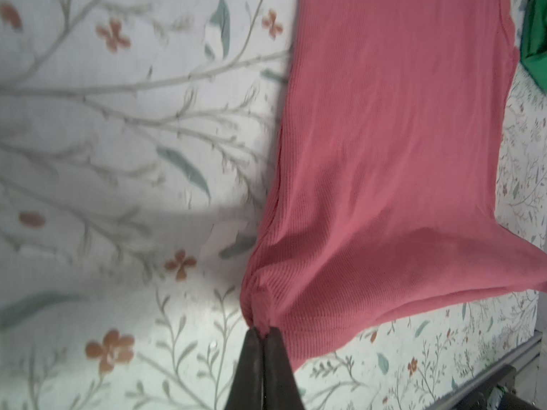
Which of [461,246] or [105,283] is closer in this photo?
[105,283]

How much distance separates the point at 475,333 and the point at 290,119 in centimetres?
41.7

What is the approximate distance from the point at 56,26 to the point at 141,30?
31 millimetres

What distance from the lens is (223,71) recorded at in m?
0.13

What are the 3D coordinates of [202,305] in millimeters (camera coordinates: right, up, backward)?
(-40, -52, -132)

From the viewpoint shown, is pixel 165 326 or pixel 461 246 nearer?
pixel 165 326

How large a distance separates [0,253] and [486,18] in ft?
1.47

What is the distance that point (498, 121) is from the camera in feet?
1.03

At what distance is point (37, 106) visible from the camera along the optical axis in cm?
9.0

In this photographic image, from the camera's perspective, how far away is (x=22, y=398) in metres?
0.09

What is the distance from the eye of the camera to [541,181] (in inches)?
19.19

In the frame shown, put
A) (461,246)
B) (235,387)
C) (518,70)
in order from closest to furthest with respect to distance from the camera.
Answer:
(235,387) < (461,246) < (518,70)

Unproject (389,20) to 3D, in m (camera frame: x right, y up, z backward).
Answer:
(0.090, 0.134, -0.189)

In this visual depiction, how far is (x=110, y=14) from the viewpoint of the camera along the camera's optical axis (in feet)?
0.33

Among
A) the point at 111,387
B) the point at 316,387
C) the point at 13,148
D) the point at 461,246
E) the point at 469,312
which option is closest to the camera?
the point at 13,148

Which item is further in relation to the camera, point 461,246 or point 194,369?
point 461,246

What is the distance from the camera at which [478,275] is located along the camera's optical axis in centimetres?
24.8

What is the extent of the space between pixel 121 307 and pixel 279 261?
0.269 ft

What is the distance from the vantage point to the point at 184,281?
0.13m

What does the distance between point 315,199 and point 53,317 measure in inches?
5.61

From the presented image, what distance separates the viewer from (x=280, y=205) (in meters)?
0.14

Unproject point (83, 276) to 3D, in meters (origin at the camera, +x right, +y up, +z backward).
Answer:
(-0.083, -0.029, -0.102)

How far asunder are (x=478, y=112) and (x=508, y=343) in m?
0.42
